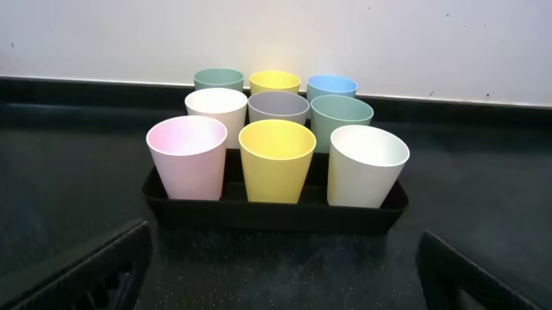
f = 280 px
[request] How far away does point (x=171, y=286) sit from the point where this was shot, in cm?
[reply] 23.5 cm.
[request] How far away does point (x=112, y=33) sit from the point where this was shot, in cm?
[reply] 46.3 cm.
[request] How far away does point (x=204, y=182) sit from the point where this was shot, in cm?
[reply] 27.2 cm.
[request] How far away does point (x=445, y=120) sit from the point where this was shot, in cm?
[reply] 52.8 cm.
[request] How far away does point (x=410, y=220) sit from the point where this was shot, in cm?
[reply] 31.2 cm.
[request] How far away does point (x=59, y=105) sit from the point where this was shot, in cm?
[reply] 51.6 cm.
